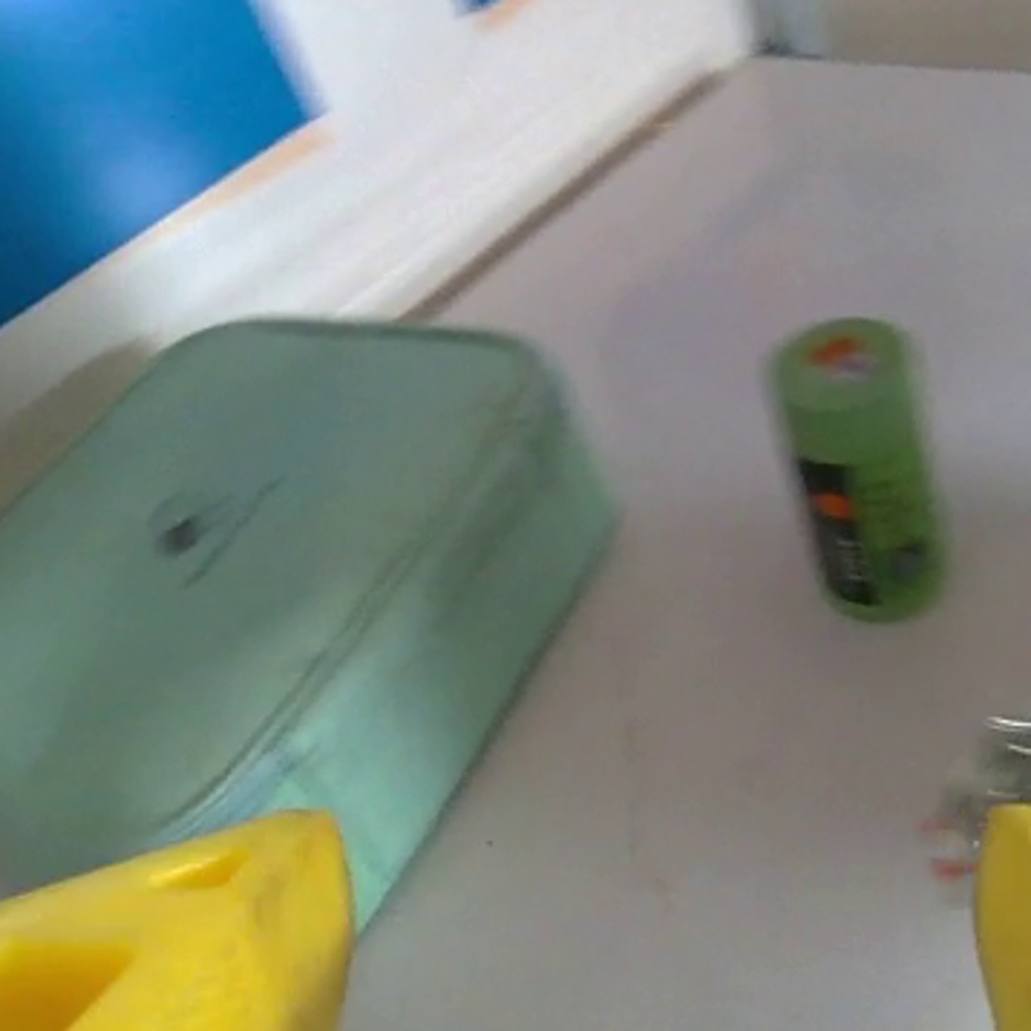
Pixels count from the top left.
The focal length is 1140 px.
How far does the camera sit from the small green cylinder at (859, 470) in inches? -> About 14.8 in.
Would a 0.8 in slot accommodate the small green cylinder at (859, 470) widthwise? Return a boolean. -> False
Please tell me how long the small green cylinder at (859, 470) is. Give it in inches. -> It's about 4.5 in long.
